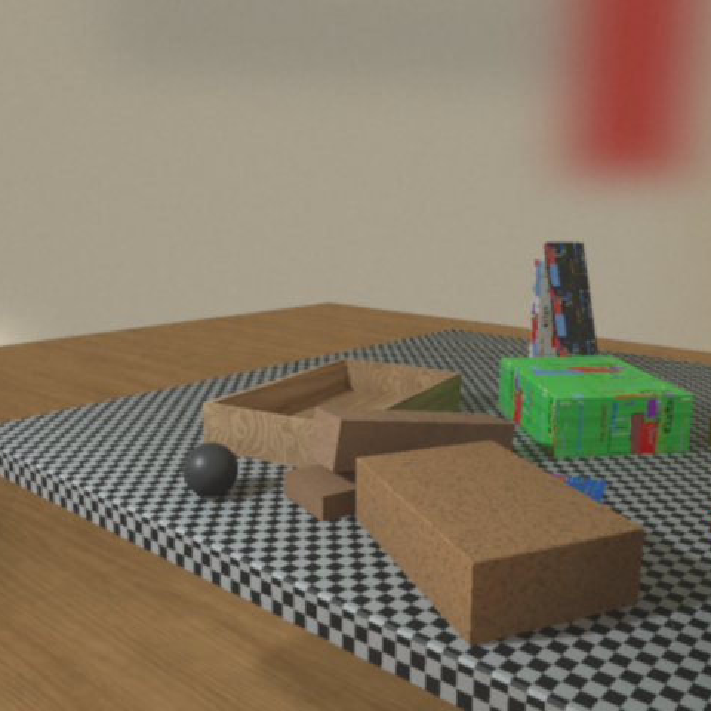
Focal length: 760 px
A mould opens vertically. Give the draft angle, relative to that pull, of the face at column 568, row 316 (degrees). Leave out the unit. 28
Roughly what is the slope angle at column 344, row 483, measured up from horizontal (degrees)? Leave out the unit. 1
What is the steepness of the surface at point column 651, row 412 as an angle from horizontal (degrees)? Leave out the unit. 90
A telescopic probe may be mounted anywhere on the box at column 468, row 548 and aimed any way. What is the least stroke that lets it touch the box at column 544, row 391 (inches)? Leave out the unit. 4.7
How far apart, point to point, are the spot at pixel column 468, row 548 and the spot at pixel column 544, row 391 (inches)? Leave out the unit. 13.2
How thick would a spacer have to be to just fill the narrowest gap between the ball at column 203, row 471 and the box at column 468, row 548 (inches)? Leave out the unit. 4.1
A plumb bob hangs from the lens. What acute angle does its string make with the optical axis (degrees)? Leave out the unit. 78
